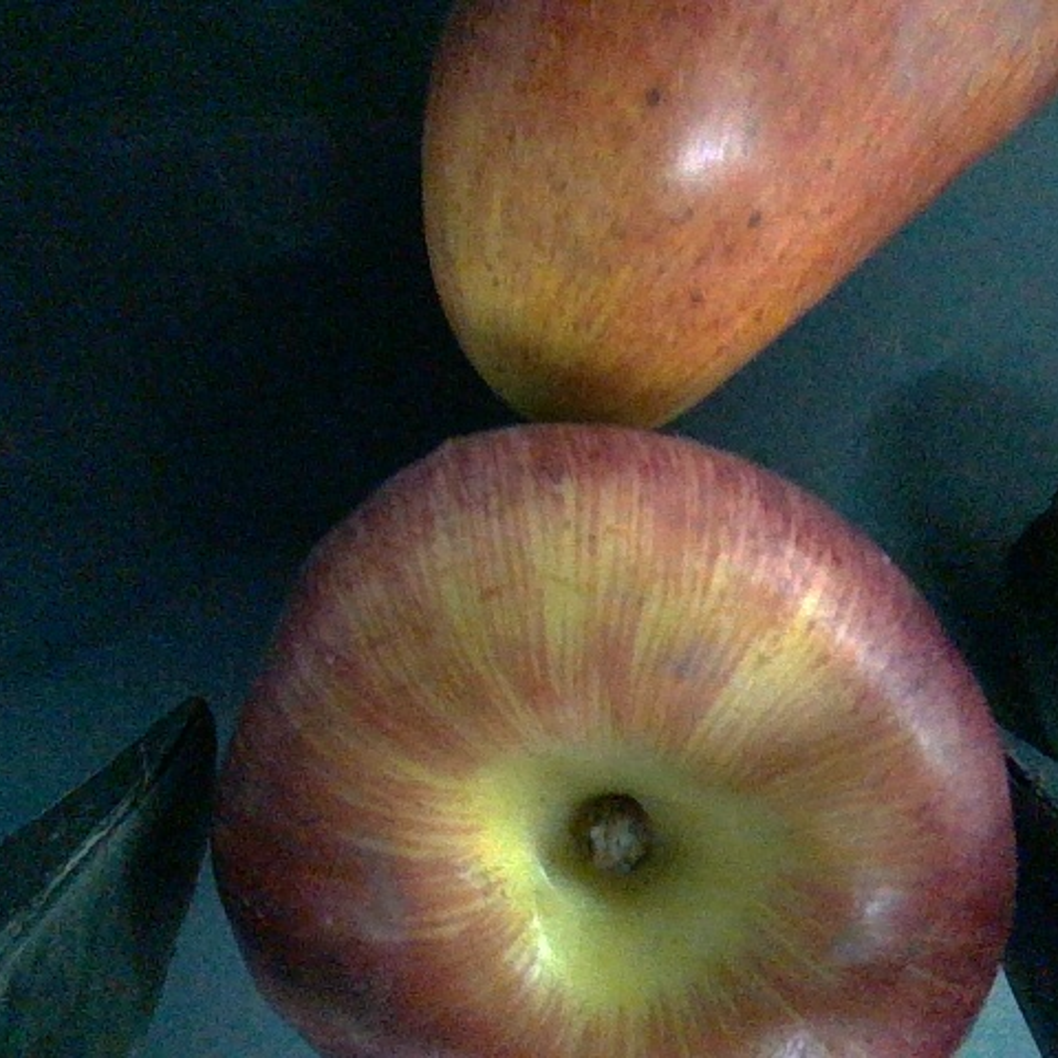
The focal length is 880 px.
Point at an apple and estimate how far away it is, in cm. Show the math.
Location: (613, 765)
Edge pixels: (232, 740), (997, 740)
Size in the image = 997 − 232 = 765 px
Physical size ≈ 6.5 cm
Distance = focal length × physical size / size in the image = 880 × 6.5 / 765 = 7.5 cm
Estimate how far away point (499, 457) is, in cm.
7.5
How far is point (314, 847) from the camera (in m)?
0.070
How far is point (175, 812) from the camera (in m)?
0.086
